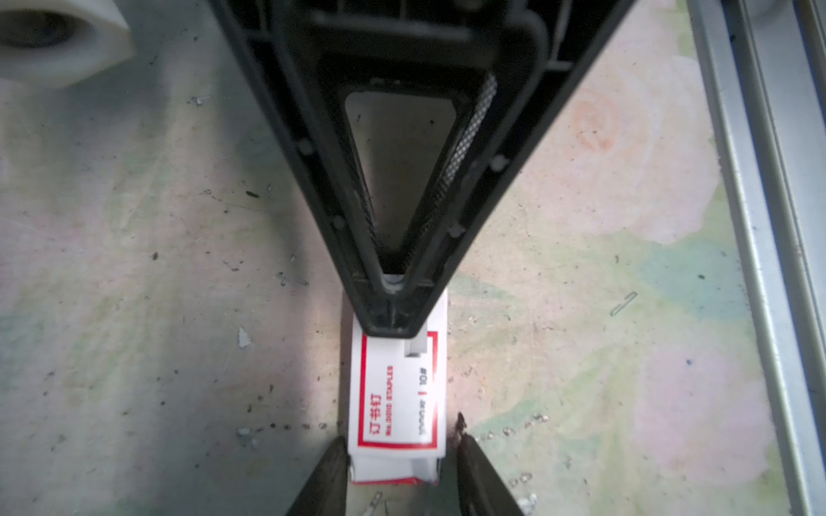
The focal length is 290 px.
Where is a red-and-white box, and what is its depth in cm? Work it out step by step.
Position in the image: (397, 427)
Opposite edges: (350, 386), (445, 387)
Apparent size = √((445 − 350)² + (387 − 386)²) = 95 px
Real size ≈ 2.9 cm
Distance = focal length × real size / apparent size = 290 × 2.9 / 95 = 8.9 cm
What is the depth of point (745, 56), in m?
0.12
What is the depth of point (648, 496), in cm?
9.7
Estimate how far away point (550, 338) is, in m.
0.10
